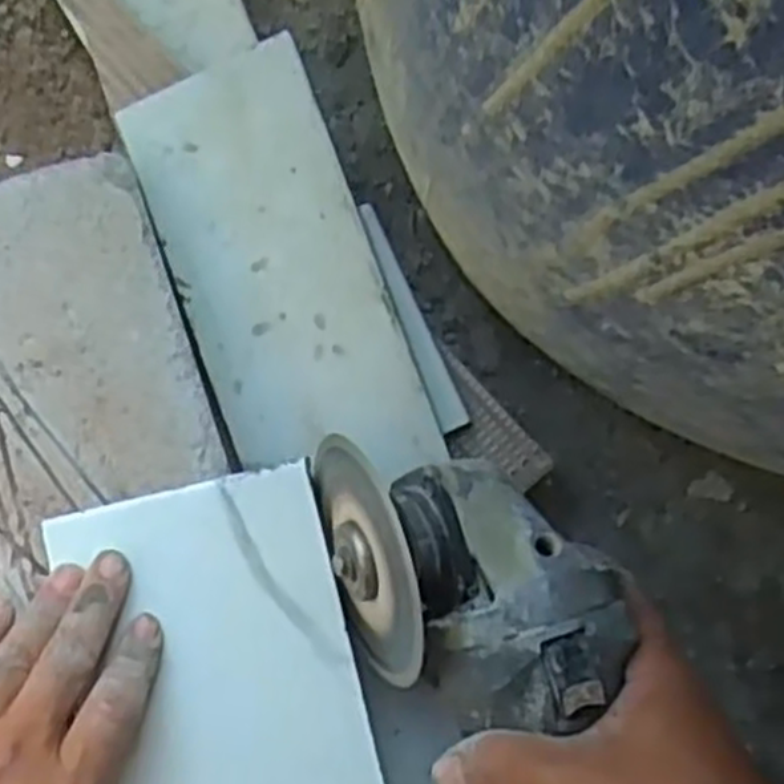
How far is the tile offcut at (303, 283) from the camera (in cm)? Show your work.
Opposite edges: (233, 58), (393, 479)
Physical size: about 20.1 cm
Apparent size = sqrt((393 - 233)^2 + (479 - 58)^2) = 450 px
Focal length: about 1050 px
Depth = focal length * physical size / apparent size = 1050 * 20.1 / 450 = 46.9 cm
